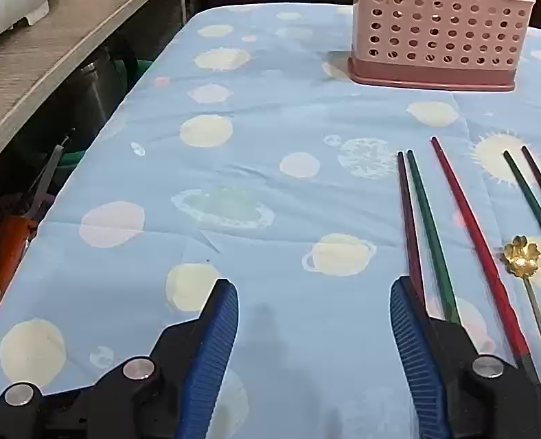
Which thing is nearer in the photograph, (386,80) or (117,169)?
(117,169)

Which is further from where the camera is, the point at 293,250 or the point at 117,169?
the point at 117,169

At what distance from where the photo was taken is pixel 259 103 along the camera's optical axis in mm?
374

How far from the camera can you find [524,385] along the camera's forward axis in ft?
0.222

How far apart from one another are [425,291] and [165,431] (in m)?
0.198

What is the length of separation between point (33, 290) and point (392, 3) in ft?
1.226

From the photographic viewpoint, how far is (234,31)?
0.504 metres

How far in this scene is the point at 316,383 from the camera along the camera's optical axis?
20.1 centimetres

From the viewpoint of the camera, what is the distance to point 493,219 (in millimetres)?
267

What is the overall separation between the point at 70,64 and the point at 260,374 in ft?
1.015

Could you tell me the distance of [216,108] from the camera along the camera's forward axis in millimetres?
372

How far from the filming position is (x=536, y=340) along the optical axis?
20.1 cm

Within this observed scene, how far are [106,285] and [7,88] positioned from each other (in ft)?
0.643

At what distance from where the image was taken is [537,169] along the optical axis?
296mm

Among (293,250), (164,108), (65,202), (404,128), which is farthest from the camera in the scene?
(164,108)

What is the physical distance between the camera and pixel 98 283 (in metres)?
0.246

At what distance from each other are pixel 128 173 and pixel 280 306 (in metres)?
0.165

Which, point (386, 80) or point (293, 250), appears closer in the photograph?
point (293, 250)

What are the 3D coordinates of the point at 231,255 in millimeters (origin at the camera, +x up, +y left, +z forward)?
(-22, 24, 259)

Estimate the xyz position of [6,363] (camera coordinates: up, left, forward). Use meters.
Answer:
(-0.089, 0.157, 0.205)

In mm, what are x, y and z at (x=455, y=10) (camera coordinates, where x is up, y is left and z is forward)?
(193, -171, 331)

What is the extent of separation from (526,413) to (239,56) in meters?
0.455

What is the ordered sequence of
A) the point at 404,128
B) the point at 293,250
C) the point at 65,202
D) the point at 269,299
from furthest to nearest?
1. the point at 404,128
2. the point at 65,202
3. the point at 293,250
4. the point at 269,299
